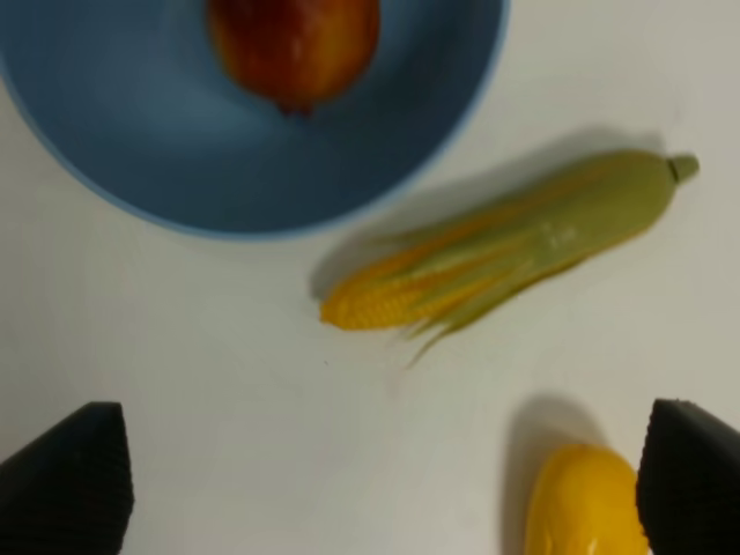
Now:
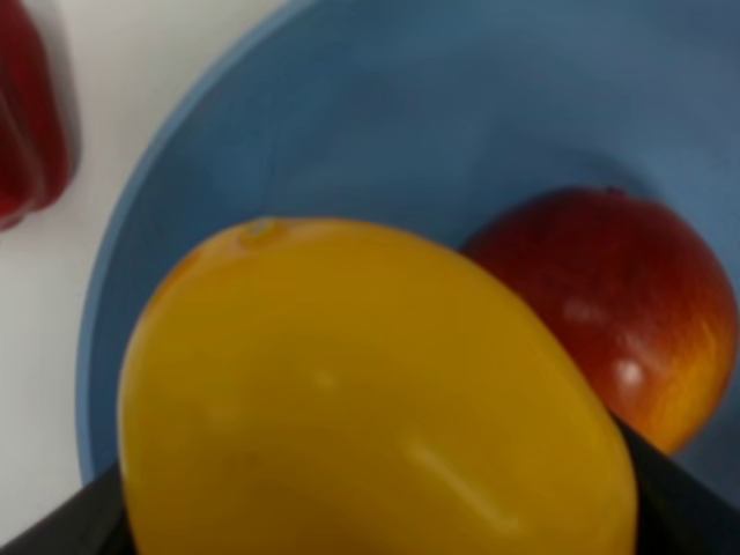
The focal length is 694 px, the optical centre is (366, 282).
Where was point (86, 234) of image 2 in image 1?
out of view
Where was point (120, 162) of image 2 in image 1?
out of view
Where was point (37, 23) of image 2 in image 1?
out of view
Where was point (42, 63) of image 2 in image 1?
out of view
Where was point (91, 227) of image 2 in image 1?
out of view
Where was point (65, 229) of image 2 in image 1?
out of view
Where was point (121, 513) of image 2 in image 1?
on the gripper
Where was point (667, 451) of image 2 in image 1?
on the gripper
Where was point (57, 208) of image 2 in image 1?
out of view
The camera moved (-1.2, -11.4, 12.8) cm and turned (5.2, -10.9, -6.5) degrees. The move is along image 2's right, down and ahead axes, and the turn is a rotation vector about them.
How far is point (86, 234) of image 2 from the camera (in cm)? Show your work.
Same point in image 1: out of view, so can't triangulate
Depth by eye ≈ 26.4 cm
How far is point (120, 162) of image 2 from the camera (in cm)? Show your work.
Same point in image 1: out of view, so can't triangulate
Depth by eye ≈ 26.4 cm
